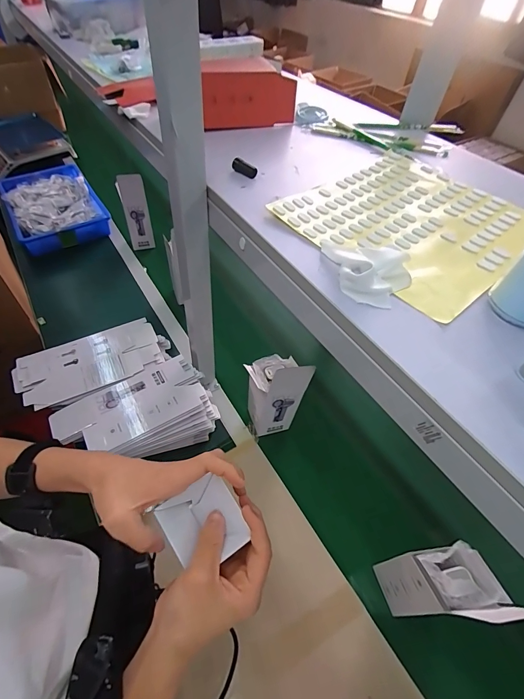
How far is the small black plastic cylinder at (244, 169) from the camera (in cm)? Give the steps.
Edges: (232, 161), (256, 176)
Real span ~ 3.9 cm
Span in the image = sqrt((256 - 232)**2 + (176 - 161)**2) = 28 px
Focal length ~ 340 px
Depth = focal length * real span / span in the image = 340 * 3.9 / 28 = 47.4 cm
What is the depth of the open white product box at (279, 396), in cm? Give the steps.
Edges: (275, 354), (275, 433)
Real span ~ 15.7 cm
Span in the image = 433 - 354 = 79 px
Depth = focal length * real span / span in the image = 340 * 15.7 / 79 = 67.6 cm
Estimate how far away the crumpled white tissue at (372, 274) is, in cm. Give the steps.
Edges: (321, 248), (408, 257)
Real span ~ 8.8 cm
Span in the image = sqrt((408 - 321)**2 + (257 - 248)**2) = 87 px
Depth = focal length * real span / span in the image = 340 * 8.8 / 87 = 34.4 cm
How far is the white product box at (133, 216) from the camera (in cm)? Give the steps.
Edges: (126, 174), (144, 250)
Real span ~ 24.4 cm
Span in the image = sqrt((144 - 126)**2 + (250 - 174)**2) = 78 px
Depth = focal length * real span / span in the image = 340 * 24.4 / 78 = 106.4 cm
